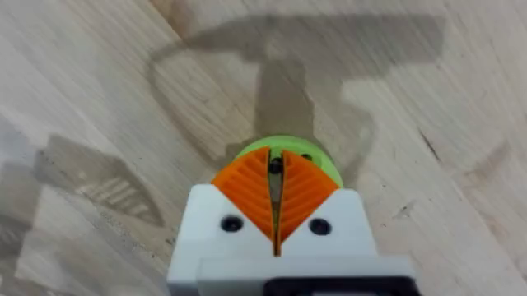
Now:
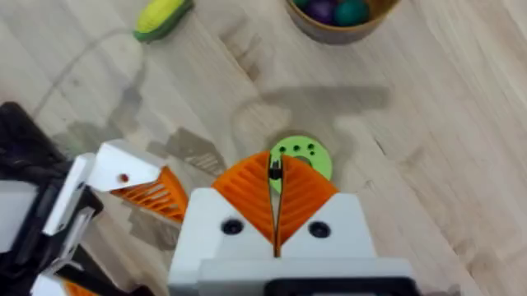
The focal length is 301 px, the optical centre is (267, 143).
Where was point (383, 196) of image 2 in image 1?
[431, 228]
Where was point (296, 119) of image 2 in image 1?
[270, 105]
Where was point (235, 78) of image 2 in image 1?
[144, 30]
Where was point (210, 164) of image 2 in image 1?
[122, 197]
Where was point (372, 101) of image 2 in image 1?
[419, 62]
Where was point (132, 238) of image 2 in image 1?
out of view
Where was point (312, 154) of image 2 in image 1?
hidden
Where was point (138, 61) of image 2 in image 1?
out of view
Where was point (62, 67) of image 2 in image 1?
out of view
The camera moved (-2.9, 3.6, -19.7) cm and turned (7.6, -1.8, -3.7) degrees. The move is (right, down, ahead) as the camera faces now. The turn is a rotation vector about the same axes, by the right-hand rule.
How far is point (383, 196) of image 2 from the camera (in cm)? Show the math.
In image 1: (431, 228)
Lens distortion: small
With the camera's turn undone = (431, 228) rotated by (-7.6, 1.8, 3.7) degrees = (445, 287)
Parallax in y = 287 − 196 = 91 px
Pixels from centre = 287 − 143 = 144 px
Depth = (focal length × move down − pixels from centre × move ahead) / parallax = (301 × 3.6 − 144 × (-19.7)) / 91 = (1083.6 − (-2836.8)) / 91 = 3920.4 / 91 = 43.1 cm
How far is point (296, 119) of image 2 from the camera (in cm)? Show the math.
In image 1: (270, 105)
Lens distortion: small
With the camera's turn undone = (270, 105) rotated by (-7.6, 1.8, 3.7) degrees = (281, 146)
Parallax in y = 146 − 119 = 27 px
Pixels from centre = 146 − 143 = 3 px
Depth = (focal length × move down − pixels from centre × move ahead) / parallax = (301 × 3.6 − 3 × (-19.7)) / 27 = (1083.6 − (-59.1)) / 27 = 1142.7 / 27 = 42.3 cm
